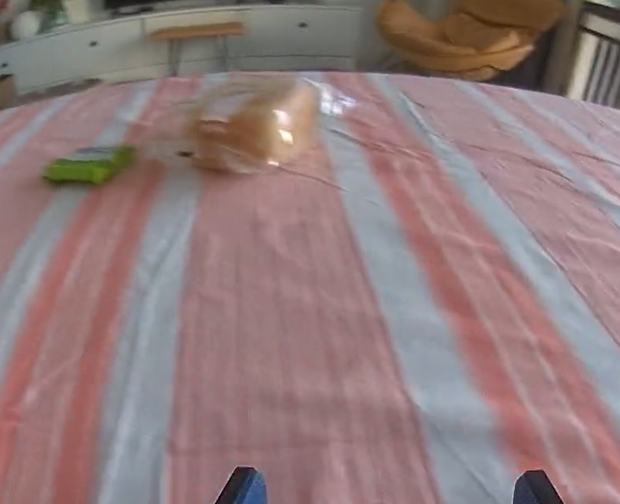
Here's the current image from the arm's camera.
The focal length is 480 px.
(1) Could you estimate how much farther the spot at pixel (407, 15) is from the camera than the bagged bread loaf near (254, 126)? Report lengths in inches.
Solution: about 66.4 inches
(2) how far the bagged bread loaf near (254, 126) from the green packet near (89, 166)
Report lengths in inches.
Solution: about 4.7 inches
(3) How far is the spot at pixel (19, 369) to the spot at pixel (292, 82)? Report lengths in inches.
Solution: about 8.9 inches
